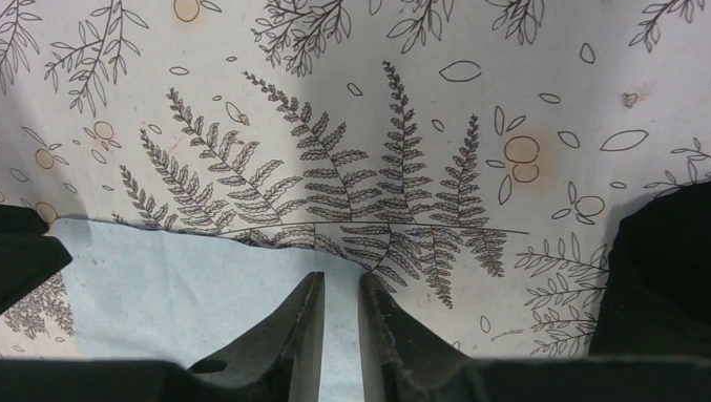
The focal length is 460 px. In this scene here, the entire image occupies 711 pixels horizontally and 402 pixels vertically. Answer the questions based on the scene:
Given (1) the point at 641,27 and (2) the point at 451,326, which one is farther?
(2) the point at 451,326

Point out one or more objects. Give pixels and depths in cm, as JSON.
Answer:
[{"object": "cloth", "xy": [199, 282], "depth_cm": 17.2}]

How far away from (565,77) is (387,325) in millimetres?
77

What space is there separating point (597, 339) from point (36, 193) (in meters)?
0.21

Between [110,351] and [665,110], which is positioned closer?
[665,110]

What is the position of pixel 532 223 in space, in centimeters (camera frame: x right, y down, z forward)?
(5.1, 0.6, 13.1)

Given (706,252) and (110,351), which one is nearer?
(706,252)

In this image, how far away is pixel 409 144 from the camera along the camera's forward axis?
13.3cm

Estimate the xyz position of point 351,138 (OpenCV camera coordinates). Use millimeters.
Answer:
(-1, -19, 137)

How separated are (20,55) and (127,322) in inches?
4.37

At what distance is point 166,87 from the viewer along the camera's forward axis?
0.15 metres

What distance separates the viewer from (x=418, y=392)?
40mm

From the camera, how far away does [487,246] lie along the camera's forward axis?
0.14 m

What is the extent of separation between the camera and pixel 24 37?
155 millimetres

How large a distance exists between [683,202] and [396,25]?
86 millimetres

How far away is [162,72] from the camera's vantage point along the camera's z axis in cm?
14.6

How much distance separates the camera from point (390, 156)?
13.6 cm

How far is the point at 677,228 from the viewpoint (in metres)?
0.12
